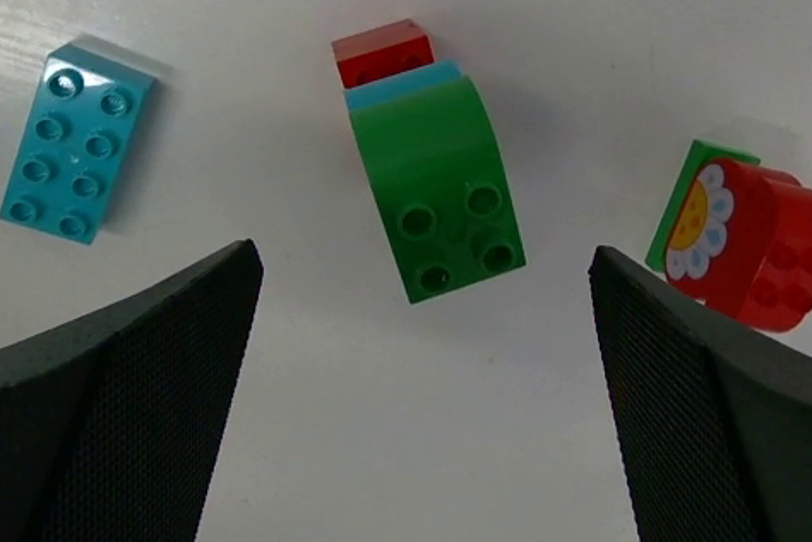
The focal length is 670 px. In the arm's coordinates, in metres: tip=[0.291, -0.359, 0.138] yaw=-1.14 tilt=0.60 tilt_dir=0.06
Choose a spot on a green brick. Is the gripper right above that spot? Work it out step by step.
Green brick: pixel (429, 150)
Going straight down, the gripper lands at: (414, 239)
Error right in the picture: about 0.004 m
Error up in the picture: about 0.021 m
Picture right, in the arm's axes = (cos(yaw), sin(yaw)) = (cos(-1.14), sin(-1.14)) = (0.418, -0.909)
Picture up, in the arm's axes = (-sin(yaw), cos(yaw)) = (0.909, 0.418)
Move = error right * picture right + error up * picture up = 0.004 * (0.418, -0.909) + 0.021 * (0.909, 0.418) = (0.021, 0.005) m
New position = tip + move = (0.291, -0.359) + (0.021, 0.005) = (0.312, -0.354) m
Length of the move = sqrt(0.021^2 + 0.005^2) = 0.022 m
Lined up (within 0.02 m)? 0.022 >= 0.02, so no
